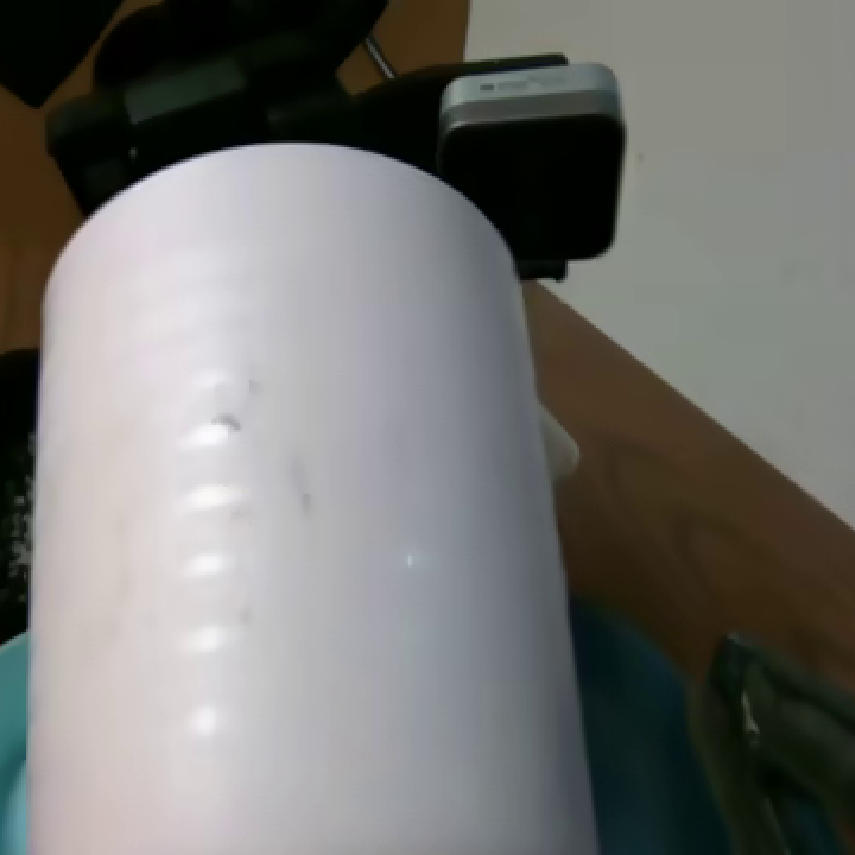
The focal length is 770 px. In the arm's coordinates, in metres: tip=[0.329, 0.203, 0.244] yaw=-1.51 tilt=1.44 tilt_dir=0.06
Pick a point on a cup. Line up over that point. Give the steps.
Cup: pixel (309, 497)
Where the gripper would land: (321, 707)
Error right in the image ≈ -0.002 m
Error up in the image ≈ -0.001 m
Image right, in the arm's axes = (cos(yaw), sin(yaw)) = (cos(-1.51), sin(-1.51)) = (0.061, -0.998)
Image up, in the arm's axes = (-sin(yaw), cos(yaw)) = (0.998, 0.061)
Move = error right · image right + error up · image up = -0.002 · (0.061, -0.998) + (-0.001) · (0.998, 0.061) = (-0.001, 0.002) m
Goal = tip + move = (0.329, 0.203) + (-0.001, 0.002) = (0.328, 0.205) m
Length of the move = √((-0.001)² + 0.002²) = 0.002 m
Lined up to begin with (within 0.02 m)? 0.002 < 0.02, so yes
